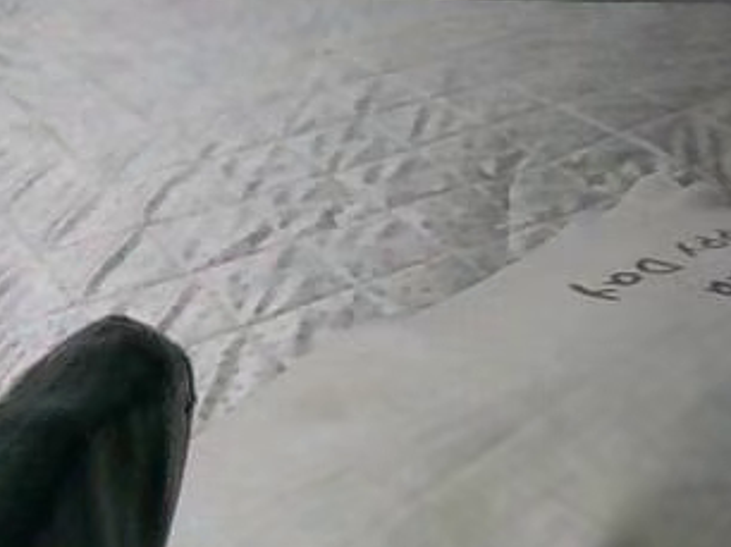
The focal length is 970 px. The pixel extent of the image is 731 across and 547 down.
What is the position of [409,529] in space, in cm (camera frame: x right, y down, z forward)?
(1.7, 9.5, 35.3)

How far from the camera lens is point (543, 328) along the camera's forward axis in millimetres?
459

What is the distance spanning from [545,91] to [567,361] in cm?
73.2

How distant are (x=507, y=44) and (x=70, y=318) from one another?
69.6 centimetres

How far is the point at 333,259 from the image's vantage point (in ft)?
2.738

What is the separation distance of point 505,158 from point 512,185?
0.186 feet

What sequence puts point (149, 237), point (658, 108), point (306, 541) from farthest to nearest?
1. point (658, 108)
2. point (149, 237)
3. point (306, 541)

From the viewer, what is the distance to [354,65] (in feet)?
3.948

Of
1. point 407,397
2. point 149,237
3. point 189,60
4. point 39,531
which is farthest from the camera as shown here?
point 189,60

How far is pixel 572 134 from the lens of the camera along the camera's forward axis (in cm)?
101.1

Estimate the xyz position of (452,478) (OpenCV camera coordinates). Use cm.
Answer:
(3.5, 8.0, 37.2)

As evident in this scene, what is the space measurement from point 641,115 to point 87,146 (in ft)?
1.927

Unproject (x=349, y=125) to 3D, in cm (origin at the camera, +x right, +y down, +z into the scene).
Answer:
(-1.4, -15.8, 105.8)

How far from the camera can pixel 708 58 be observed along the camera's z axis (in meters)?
1.162

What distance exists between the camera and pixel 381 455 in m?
0.392

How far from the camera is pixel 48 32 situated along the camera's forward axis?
4.425 feet

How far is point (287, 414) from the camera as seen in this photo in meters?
0.451

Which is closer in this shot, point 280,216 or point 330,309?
point 330,309

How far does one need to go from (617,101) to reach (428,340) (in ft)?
2.242

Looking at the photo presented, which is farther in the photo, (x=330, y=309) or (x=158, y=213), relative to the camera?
(x=158, y=213)

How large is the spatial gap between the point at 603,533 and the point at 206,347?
0.447 meters

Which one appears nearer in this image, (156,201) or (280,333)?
(280,333)

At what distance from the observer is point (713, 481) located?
14.42 inches
